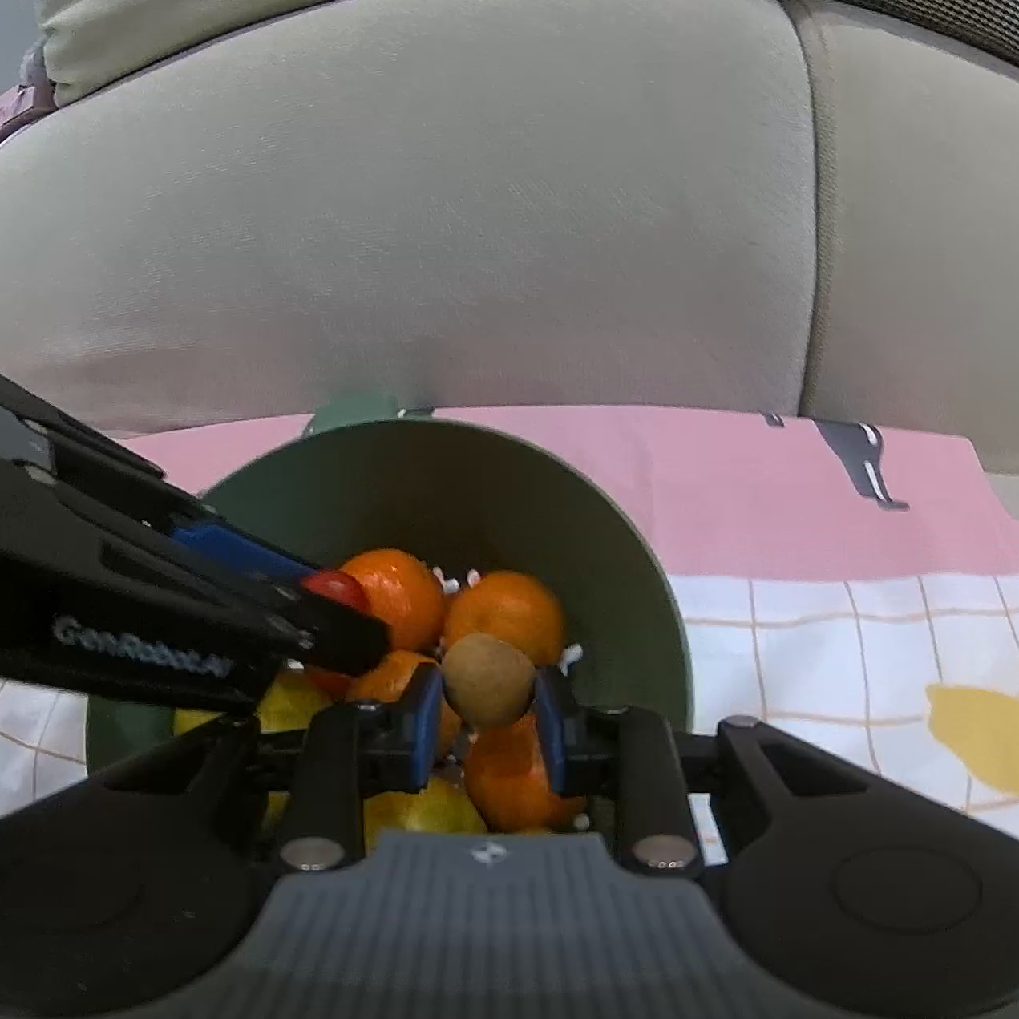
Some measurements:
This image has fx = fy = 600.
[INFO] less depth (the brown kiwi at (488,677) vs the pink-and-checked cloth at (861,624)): brown kiwi
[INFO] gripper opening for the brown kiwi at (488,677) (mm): 22
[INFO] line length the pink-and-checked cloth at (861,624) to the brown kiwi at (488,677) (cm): 17.6
